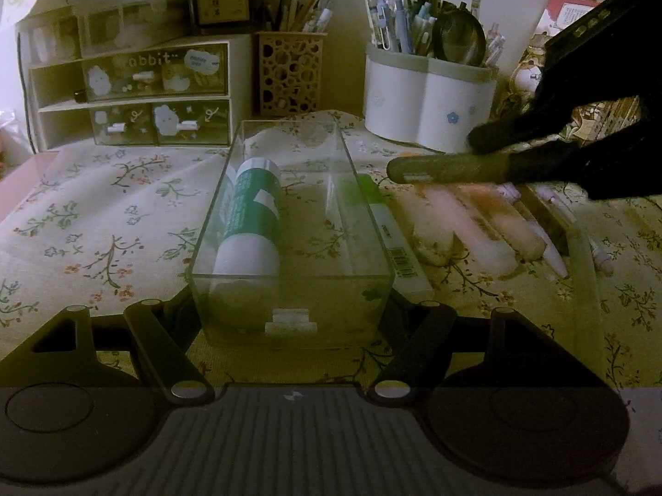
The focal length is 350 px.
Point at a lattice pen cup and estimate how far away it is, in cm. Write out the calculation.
Pixel: (292, 58)
Edges: (259, 73), (321, 73)
Apparent size = 321 − 259 = 62 px
Actual size ≈ 6.7 cm
Distance from the camera = focal length × actual size ÷ apparent size = 350 × 6.7 ÷ 62 = 37.8 cm
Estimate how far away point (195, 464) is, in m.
0.041
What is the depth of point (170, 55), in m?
0.256
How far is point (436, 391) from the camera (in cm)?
5.6
